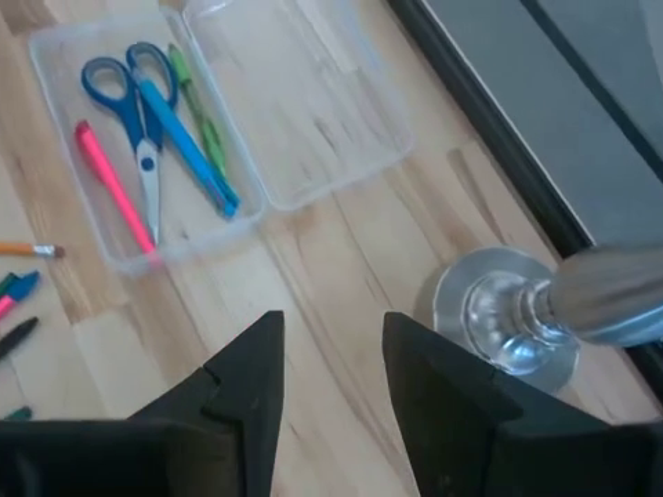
Along the viewing direction, how far away is point column 314, row 435? Use a full sentence.

Point column 314, row 435 appears at a camera distance of 330 millimetres.

Estimate, in the real 3D scene, the distance from point column 348, row 28 to point column 95, row 151. Use a full sentence.

Measured in 3D, the distance from point column 348, row 28 to point column 95, row 151 is 280 millimetres.

Straight-line distance, point column 4, row 235 to point column 72, row 345? Use a full sentence.

The direct distance between point column 4, row 235 and point column 72, row 345 works out to 101 millimetres.

